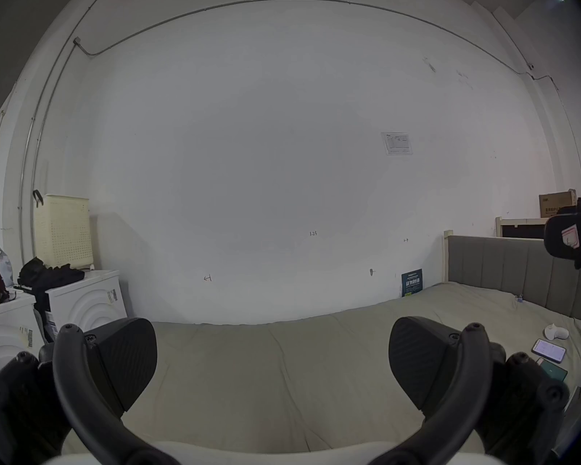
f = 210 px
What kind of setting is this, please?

An indoor bedroom-like space

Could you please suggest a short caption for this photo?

Robot grippers facing a bed

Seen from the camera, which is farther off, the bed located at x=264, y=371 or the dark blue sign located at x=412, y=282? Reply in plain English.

My answer is the dark blue sign.

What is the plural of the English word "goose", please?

Geese

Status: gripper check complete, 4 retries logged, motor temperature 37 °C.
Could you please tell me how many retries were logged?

There were 4 retries logged.

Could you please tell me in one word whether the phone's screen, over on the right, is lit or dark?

Lit

